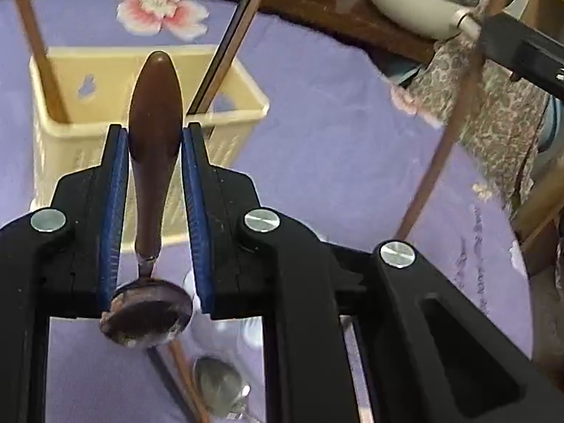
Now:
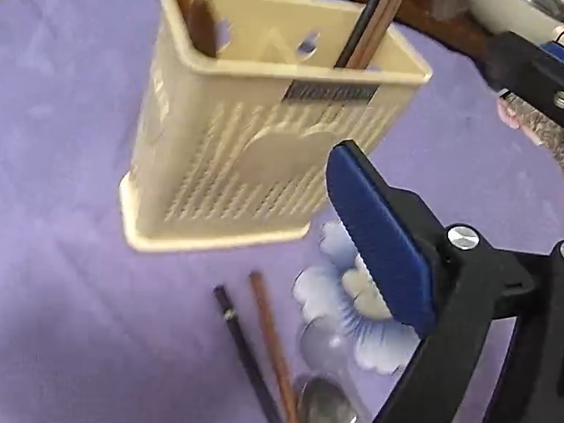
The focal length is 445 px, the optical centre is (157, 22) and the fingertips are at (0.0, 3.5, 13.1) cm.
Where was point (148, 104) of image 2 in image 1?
[36, 148]
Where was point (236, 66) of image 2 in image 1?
[87, 129]
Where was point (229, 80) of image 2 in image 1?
[82, 141]
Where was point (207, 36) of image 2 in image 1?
[60, 107]
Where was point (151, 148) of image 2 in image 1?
[41, 184]
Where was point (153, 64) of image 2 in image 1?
[34, 116]
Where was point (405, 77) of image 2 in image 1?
[243, 115]
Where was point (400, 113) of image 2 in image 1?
[244, 140]
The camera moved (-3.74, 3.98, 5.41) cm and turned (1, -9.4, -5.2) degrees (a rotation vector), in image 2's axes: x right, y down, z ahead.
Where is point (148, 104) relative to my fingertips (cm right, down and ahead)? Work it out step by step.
Match in image 1: (36, 148)
Lens distortion: too large to triangulate
Depth by eye: about 24.2 cm
Right of the camera = (x - centre x) * depth / focal length = (148 - 157) * 24.2 / 445 = -0.5 cm
Down from the camera = (y - centre y) * depth / focal length = (104 - 22) * 24.2 / 445 = 4.5 cm
From the fingertips = (right, down, depth) - fingertips = (-0.5, 4.5, 24.2) - (0.0, 3.5, 13.1) = (-0.5, 1.0, 11.1) cm
Is that point where the fingertips would close? no
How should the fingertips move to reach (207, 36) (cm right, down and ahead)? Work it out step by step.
Match in image 1: (60, 107)
Lens distortion: small
Corrected for the turn = (60, 107) rotated by (-1, 9.4, 5.2) degrees = (127, 107)
Shift in x = 127 - 207 = -80 px
Pixels from centre = 127 - 157 = -30 px
Depth = (focal length * move right - pixels from centre * move ahead) / shift = (445 * (-3.74) - (-30) * 5.41) / (-80) = (-1664.3 - (-162.3)) / (-80) = -1502 / (-80) = 18.8 cm
Right of the camera = (x - centre x) * depth / focal length = (207 - 157) * 18.8 / 445 = 2.1 cm
Down from the camera = (y - centre y) * depth / focal length = (36 - 22) * 18.8 / 445 = 0.6 cm
From the fingertips = (right, down, depth) - fingertips = (2.1, 0.6, 18.8) - (0.0, 3.5, 13.1) = (2.1, -2.9, 5.7) cm
Is that point where the fingertips would close? no
